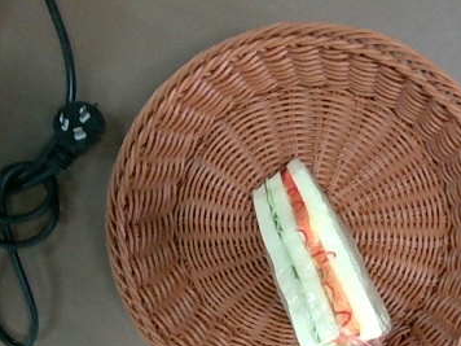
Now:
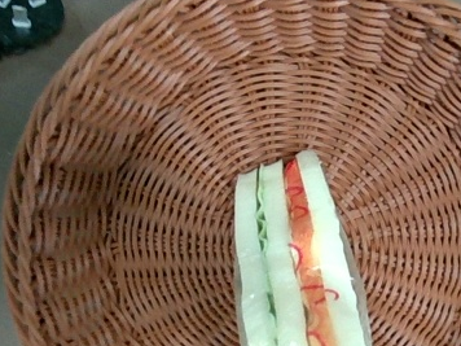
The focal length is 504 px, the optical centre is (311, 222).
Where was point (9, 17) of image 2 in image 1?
[72, 135]
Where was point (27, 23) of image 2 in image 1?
[84, 135]
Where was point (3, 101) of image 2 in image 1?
[83, 189]
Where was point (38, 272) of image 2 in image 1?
[144, 296]
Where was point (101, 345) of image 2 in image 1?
[199, 333]
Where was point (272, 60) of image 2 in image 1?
[251, 102]
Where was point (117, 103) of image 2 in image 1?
[157, 168]
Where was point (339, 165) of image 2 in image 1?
[321, 161]
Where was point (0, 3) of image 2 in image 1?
[63, 128]
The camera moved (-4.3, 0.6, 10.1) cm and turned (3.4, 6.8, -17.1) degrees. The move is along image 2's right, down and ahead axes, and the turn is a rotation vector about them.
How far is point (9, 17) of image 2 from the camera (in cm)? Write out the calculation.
In image 1: (72, 135)
Lens distortion: small
With the camera's turn undone = (72, 135) rotated by (-3.4, -6.8, 17.1) degrees = (33, 82)
Disparity in y = 82 − 17 = 65 px
Pixels from centre = 82 − 222 = -140 px
Depth = (focal length × move down − pixels from centre × move ahead) / disparity = (504 × 0.6 − (-140) × 10.1) / 65 = (302.4 − (-1414)) / 65 = 1716.4 / 65 = 26.4 cm
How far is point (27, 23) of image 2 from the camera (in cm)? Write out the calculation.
In image 1: (84, 135)
Lens distortion: small
With the camera's turn undone = (84, 135) rotated by (-3.4, -6.8, 17.1) degrees = (46, 86)
Disparity in y = 86 − 23 = 63 px
Pixels from centre = 86 − 222 = -136 px
Depth = (focal length × move down − pixels from centre × move ahead) / disparity = (504 × 0.6 − (-136) × 10.1) / 63 = (302.4 − (-1373.6)) / 63 = 1676 / 63 = 26.6 cm
